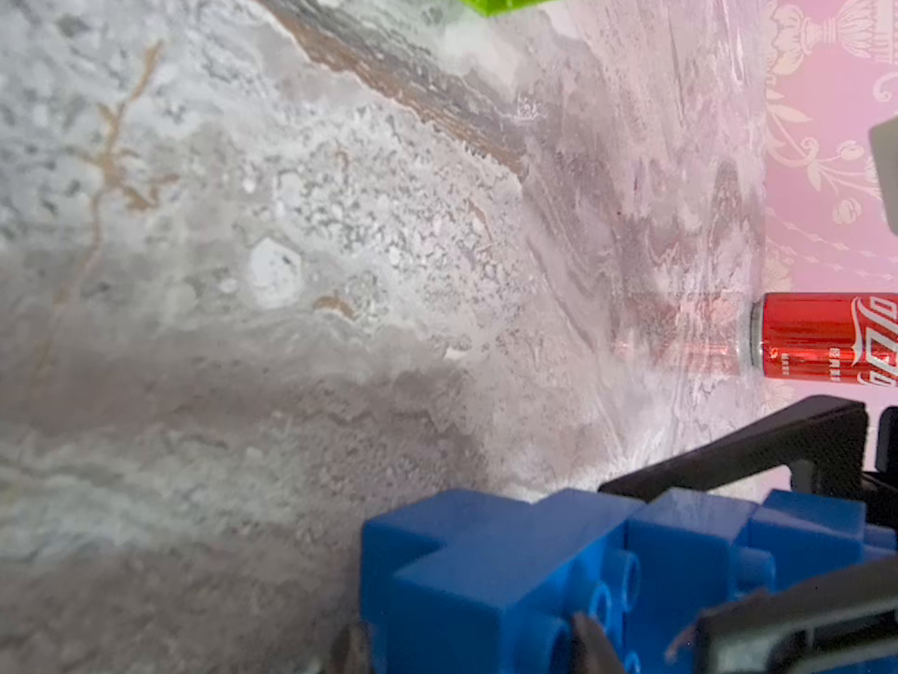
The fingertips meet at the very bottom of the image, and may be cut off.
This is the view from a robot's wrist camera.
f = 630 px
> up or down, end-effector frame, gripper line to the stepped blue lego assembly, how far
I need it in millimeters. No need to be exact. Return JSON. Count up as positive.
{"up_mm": 11}
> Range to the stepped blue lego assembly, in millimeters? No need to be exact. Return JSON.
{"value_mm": 94}
